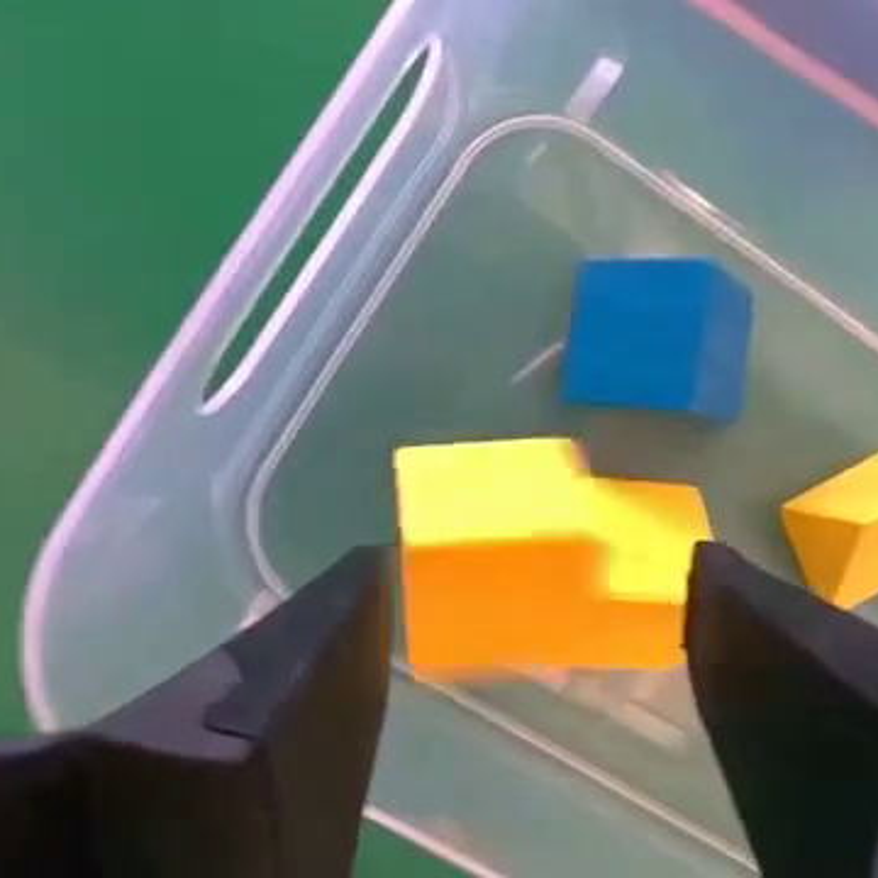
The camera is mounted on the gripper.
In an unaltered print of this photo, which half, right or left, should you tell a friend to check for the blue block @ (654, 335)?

Right.

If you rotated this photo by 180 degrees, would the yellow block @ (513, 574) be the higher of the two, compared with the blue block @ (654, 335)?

Yes.

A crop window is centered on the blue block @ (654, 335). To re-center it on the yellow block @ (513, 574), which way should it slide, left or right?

Left.

